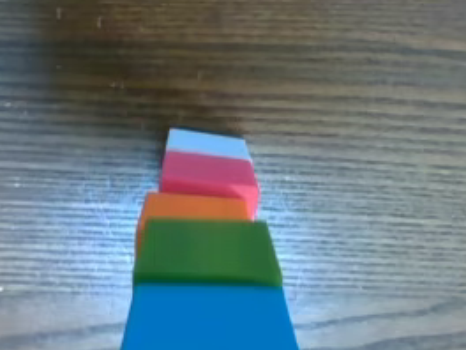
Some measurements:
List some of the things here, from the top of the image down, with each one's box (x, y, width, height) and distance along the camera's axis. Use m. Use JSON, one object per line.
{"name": "light blue block", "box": [166, 129, 86, 32], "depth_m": 0.184}
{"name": "pink block", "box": [159, 150, 100, 67], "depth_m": 0.153}
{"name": "orange block", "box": [136, 193, 115, 62], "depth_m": 0.132}
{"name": "green block", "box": [134, 219, 148, 67], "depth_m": 0.109}

